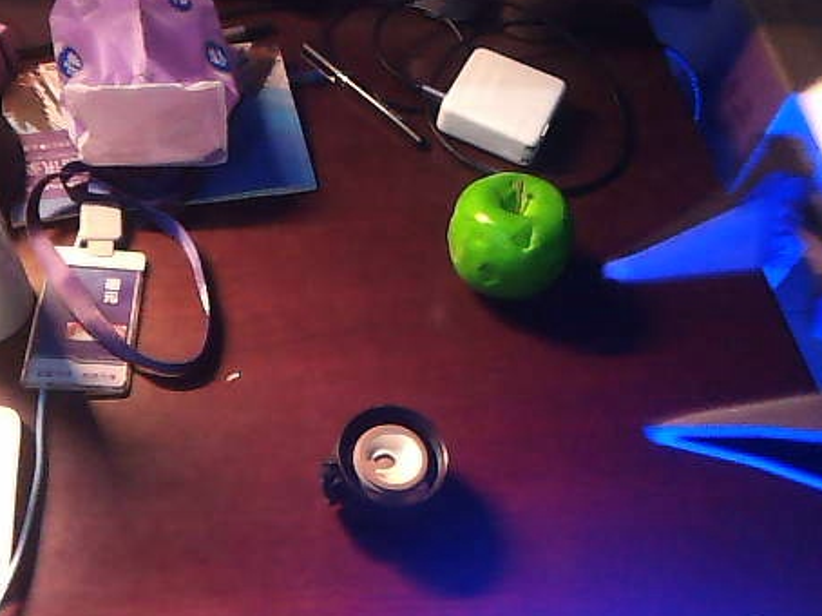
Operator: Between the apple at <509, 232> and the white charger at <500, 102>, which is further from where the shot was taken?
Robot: white charger
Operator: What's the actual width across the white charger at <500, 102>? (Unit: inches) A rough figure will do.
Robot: 3
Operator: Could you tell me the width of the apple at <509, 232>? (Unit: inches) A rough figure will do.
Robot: 3
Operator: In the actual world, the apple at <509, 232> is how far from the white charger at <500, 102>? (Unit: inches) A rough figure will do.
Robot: 7
